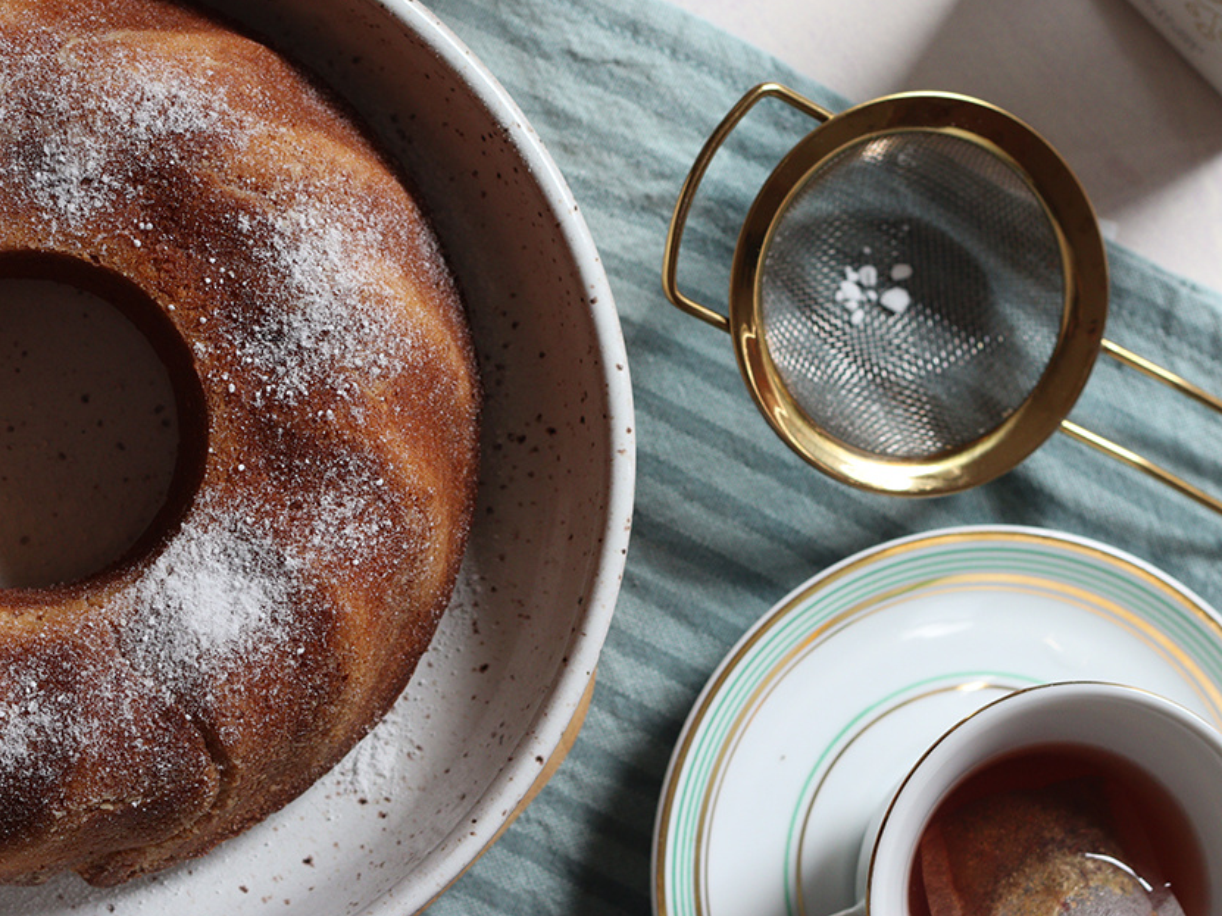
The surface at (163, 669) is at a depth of 31.3 centimeters.
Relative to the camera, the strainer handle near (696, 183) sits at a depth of 35.6 centimeters.
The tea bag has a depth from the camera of 33.7 centimeters.
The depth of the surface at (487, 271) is 35.7 centimeters.
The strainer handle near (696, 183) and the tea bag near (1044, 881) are 15.2 centimeters apart.
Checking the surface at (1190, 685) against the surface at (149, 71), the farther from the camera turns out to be the surface at (1190, 685).
